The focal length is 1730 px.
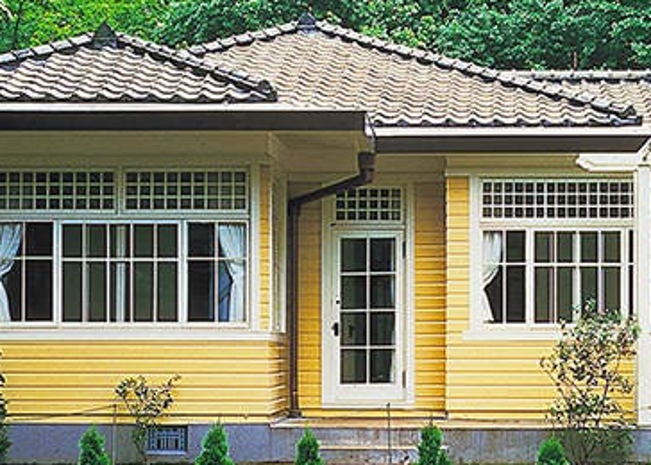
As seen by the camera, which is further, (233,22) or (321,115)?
(233,22)

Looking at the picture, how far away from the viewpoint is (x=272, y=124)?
1457 cm

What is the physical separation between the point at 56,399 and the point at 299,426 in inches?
87.3

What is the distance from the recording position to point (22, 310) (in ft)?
52.7

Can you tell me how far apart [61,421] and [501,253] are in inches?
175

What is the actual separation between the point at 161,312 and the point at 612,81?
304 inches

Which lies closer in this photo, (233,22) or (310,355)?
(310,355)

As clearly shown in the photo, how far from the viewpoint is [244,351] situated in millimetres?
15712

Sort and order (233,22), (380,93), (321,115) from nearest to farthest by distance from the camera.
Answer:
1. (321,115)
2. (380,93)
3. (233,22)

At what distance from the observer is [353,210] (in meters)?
17.8

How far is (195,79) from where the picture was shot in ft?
51.6

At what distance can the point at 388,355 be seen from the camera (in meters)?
17.7

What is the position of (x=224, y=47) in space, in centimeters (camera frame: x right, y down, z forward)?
(-116, -214, 1996)

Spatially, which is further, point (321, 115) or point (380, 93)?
point (380, 93)

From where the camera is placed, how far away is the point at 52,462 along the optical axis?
15758 millimetres

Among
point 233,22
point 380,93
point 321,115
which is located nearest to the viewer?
point 321,115

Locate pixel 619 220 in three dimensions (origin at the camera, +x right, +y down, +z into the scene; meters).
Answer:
(2.84, -0.11, 16.58)

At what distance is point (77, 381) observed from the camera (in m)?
15.9

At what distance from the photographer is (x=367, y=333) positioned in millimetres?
17761

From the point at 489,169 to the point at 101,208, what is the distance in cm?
370

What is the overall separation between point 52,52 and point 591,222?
5575mm

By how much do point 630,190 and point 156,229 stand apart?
4.58 meters

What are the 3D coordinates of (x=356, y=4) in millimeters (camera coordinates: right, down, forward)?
(567, -4151, 31359)
